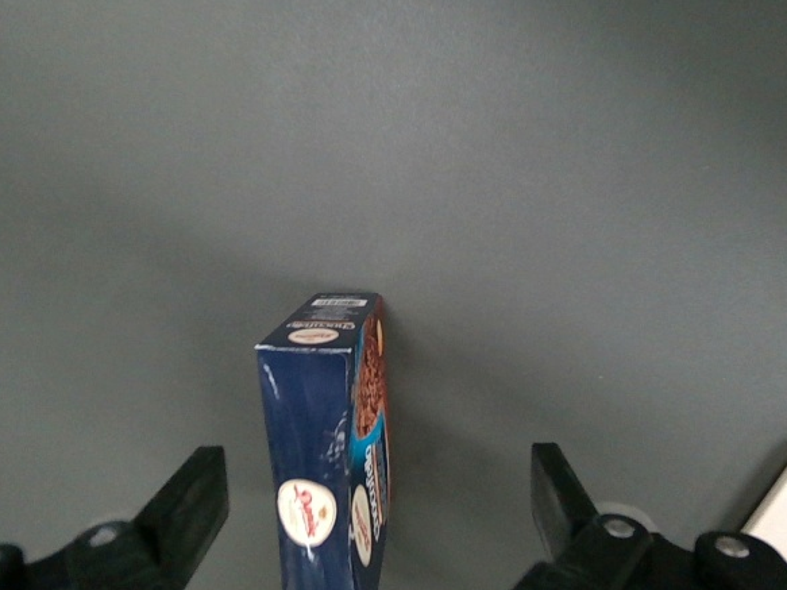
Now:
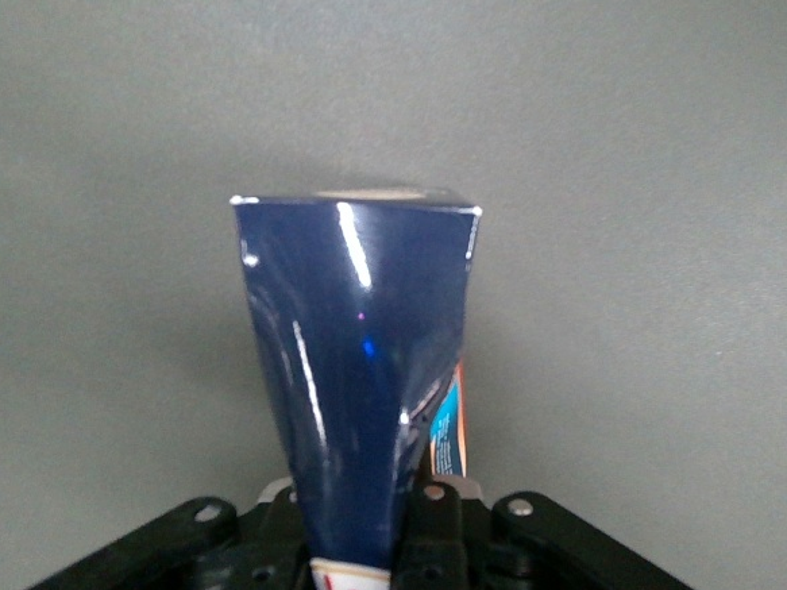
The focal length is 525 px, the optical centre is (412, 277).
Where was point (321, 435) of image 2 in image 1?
moved
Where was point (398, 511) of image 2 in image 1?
on the gripper
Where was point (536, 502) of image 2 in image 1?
on the gripper
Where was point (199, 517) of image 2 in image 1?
on the gripper
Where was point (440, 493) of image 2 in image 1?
on the gripper
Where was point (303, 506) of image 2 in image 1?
on the gripper
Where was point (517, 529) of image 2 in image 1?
on the gripper
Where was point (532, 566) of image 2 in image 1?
on the gripper
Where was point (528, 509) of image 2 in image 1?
on the gripper
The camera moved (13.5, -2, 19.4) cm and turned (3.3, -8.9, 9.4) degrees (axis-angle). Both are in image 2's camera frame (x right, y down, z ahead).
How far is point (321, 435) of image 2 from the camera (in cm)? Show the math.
In image 1: it moved, so can't triangulate
Depth ~ 9.6 cm
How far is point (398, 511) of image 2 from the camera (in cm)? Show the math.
In image 1: it moves with the camera, so can't triangulate
Depth ~ 9.8 cm
